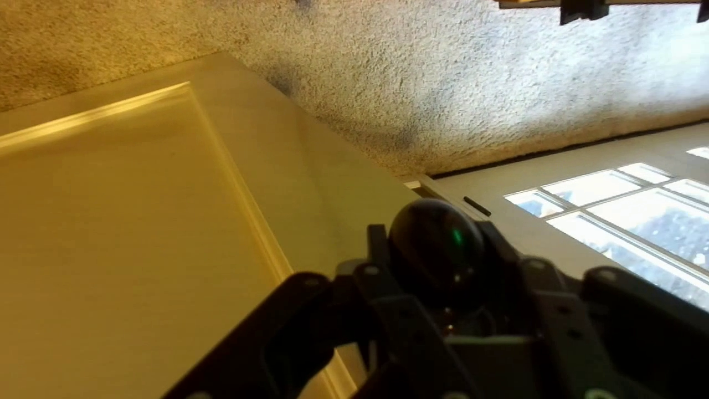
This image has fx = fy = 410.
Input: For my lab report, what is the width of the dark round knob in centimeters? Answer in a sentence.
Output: The real-world width of the dark round knob is close to 3.3 cm.
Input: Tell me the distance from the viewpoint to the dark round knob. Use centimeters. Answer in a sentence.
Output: From the lens, the dark round knob is about 14.0 cm away.
